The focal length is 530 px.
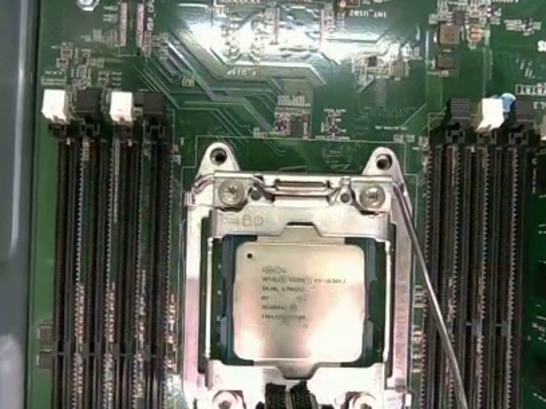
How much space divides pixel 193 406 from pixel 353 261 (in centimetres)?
7.3

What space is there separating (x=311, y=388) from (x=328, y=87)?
10.2 centimetres

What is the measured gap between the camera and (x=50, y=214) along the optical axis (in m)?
0.18

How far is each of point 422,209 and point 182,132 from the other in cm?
8.7

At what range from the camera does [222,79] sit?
0.18 meters

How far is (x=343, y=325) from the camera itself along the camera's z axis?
0.17 m

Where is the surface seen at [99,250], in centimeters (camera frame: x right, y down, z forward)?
(-5.8, 1.6, 17.7)

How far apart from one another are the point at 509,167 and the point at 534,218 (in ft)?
0.06

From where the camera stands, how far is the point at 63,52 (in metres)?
0.18

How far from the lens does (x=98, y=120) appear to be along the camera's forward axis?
6.64 inches

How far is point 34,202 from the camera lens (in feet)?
0.58

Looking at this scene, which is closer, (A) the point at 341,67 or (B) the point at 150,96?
(B) the point at 150,96

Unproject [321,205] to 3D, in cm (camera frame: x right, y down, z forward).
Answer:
(1.6, 0.0, 17.7)

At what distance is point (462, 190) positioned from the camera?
0.18 metres

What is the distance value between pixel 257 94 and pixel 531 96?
0.10 metres

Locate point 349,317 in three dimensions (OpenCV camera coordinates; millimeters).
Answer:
(25, 37, 175)

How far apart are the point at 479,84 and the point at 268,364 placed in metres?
0.12

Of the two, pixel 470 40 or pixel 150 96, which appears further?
pixel 470 40

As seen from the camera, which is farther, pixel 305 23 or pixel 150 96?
pixel 305 23

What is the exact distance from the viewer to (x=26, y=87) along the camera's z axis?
17.7 centimetres

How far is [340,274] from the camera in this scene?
0.574 ft
